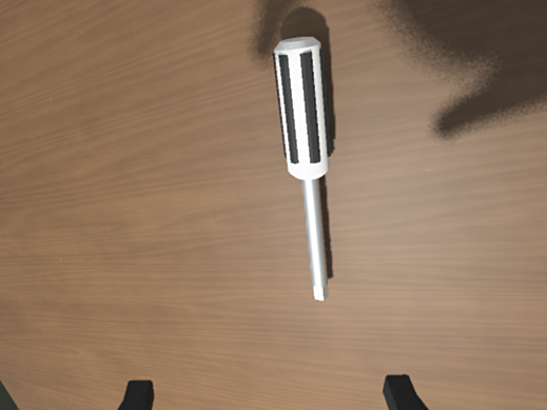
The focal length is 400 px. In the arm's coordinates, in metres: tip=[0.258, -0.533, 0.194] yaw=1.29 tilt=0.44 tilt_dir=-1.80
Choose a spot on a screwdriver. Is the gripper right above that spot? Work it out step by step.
Screwdriver: at (306, 137)
Going straight down, the gripper lands at: (342, 211)
Gap right in the picture ≈ -0.019 m
Gap up in the picture ≈ 0.050 m
Picture right, in the arm's axes = (cos(yaw), sin(yaw)) = (cos(1.29), sin(1.29)) = (0.277, 0.961)
Picture up, in the arm's axes = (-sin(yaw), cos(yaw)) = (-0.961, 0.277)
Move = gap right × picture right + gap up × picture up = -0.019 × (0.277, 0.961) + 0.050 × (-0.961, 0.277) = (-0.053, -0.004) m
Target = tip + move = (0.258, -0.533) + (-0.053, -0.004) = (0.205, -0.537) m
Length of the move = √((-0.053)² + (-0.004)²) = 0.053 m
Lined up (within 0.02 m)? 0.053 ≥ 0.02, so no
